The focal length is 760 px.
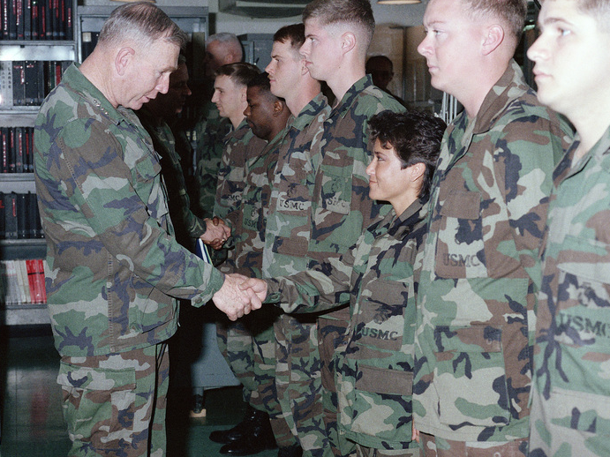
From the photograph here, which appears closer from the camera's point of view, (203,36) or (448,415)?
(448,415)

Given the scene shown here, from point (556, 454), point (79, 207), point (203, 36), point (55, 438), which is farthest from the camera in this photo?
point (203, 36)

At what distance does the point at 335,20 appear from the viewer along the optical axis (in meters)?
2.76

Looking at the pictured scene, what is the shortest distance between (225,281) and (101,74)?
2.47ft

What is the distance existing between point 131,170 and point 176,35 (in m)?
0.47

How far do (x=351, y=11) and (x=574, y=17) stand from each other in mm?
1476

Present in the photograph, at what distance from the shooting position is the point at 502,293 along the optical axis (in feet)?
5.46

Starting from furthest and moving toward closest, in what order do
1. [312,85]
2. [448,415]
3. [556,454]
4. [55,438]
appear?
1. [55,438]
2. [312,85]
3. [448,415]
4. [556,454]

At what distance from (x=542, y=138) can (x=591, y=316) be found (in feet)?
1.59

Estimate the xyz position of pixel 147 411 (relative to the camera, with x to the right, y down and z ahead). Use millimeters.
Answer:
(-481, 560, 2302)

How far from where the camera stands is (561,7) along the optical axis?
139 cm

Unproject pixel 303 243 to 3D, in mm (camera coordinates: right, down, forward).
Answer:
(-7, 55, 2828)

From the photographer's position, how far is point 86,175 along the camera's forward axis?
7.10ft

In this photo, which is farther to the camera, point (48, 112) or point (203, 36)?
point (203, 36)

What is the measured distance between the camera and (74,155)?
2.17 meters

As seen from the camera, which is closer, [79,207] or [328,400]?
[79,207]

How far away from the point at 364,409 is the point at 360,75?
49.8 inches

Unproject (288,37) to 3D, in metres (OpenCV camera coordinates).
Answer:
(-0.07, -0.80, 3.21)

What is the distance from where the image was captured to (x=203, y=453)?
3.73 meters

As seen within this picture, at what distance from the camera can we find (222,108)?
4.28 meters

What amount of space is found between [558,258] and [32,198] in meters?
4.63

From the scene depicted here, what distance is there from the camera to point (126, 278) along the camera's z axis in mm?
2272

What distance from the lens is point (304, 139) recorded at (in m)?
2.90
